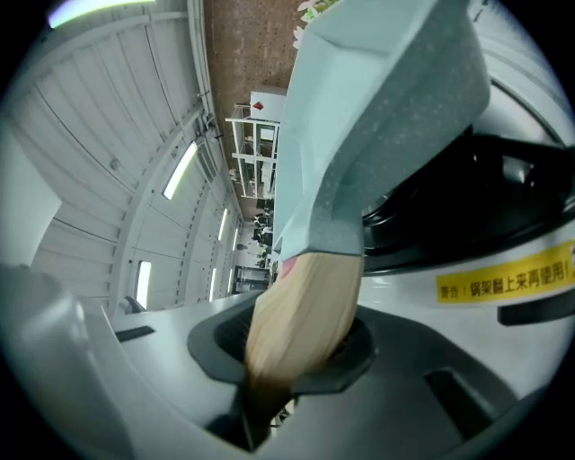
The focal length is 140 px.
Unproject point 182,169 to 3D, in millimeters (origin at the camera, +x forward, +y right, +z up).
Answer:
(1961, -1794, 1029)

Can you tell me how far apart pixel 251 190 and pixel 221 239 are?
6.750 feet

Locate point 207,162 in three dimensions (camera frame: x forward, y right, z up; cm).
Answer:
(310.6, -204.6, 173.0)

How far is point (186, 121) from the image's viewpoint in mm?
1916

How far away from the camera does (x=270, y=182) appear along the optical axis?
4.102 metres

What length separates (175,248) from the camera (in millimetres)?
2657

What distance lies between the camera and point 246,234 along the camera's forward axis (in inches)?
205.23

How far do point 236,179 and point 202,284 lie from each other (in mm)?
3853

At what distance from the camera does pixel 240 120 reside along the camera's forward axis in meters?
2.153

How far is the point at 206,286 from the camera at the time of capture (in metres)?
4.545

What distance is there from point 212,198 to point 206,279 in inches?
117.74

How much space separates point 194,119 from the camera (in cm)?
208.0

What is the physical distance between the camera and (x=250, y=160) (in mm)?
3249

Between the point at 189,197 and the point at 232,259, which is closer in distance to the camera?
the point at 189,197

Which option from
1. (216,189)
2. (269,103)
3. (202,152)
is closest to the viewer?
(269,103)

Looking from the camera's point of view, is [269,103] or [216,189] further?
[216,189]

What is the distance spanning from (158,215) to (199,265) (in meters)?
2.441

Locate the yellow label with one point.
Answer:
(508,279)
